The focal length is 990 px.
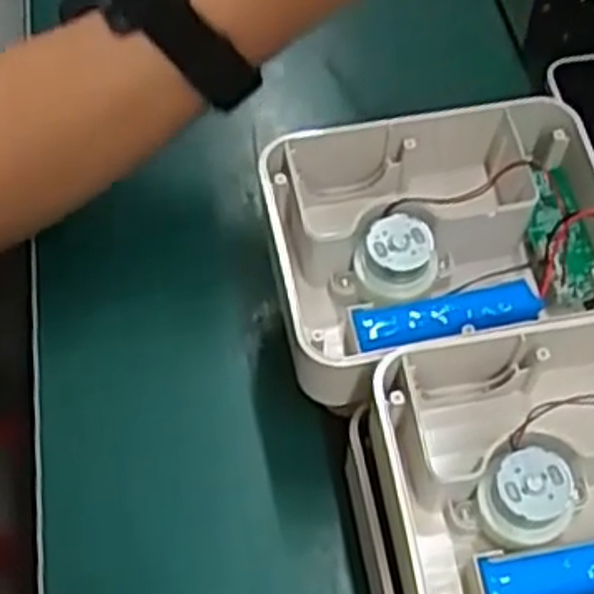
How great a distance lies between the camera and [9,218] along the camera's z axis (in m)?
0.406

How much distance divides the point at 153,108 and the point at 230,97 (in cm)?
4.5

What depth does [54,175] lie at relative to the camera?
39.5 cm

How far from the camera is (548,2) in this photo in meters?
0.489

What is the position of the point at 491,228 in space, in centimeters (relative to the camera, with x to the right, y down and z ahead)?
(7.4, -2.6, 37.3)

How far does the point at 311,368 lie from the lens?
1.124 ft

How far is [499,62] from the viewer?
0.512m

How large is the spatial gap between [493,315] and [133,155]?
15.8cm

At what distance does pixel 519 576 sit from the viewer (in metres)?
0.304

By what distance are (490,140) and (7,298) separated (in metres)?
0.304

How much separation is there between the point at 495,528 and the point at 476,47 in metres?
0.265

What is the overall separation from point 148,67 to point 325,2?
0.083m

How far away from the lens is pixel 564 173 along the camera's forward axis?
1.338 ft

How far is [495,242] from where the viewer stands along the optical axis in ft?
1.261

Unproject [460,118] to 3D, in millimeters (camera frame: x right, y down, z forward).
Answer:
(63, -69, 384)

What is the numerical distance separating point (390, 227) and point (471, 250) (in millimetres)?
42

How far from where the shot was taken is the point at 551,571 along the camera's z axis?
30.5cm

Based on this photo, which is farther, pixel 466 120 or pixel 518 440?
pixel 466 120

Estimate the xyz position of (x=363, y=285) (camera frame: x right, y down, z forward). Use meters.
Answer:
(0.025, -0.004, 0.369)
